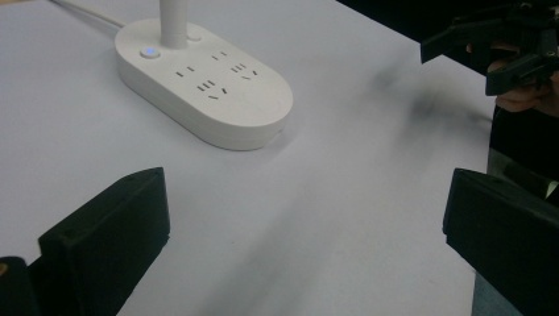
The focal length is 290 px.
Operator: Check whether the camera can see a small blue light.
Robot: Yes.
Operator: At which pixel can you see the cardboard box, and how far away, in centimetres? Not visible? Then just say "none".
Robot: none
